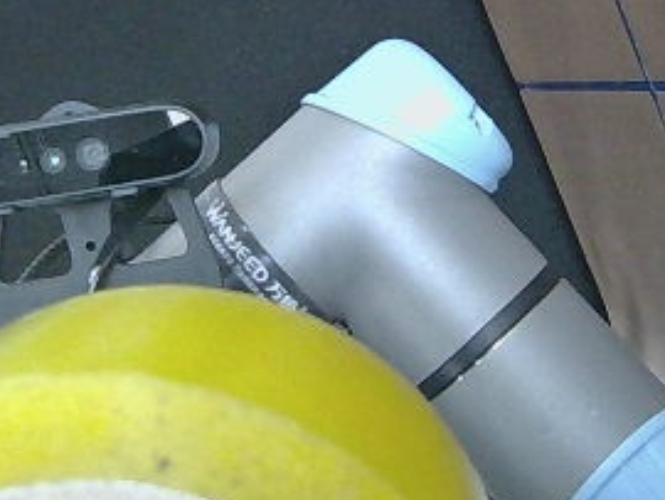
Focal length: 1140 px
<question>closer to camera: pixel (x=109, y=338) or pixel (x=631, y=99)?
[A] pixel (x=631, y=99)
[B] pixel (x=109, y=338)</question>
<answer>B</answer>
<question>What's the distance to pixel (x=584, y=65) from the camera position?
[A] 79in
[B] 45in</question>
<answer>B</answer>
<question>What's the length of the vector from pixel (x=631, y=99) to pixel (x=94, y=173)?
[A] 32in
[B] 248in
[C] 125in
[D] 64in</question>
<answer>A</answer>
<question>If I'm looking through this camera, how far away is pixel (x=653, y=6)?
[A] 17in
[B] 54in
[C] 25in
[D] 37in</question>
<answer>D</answer>
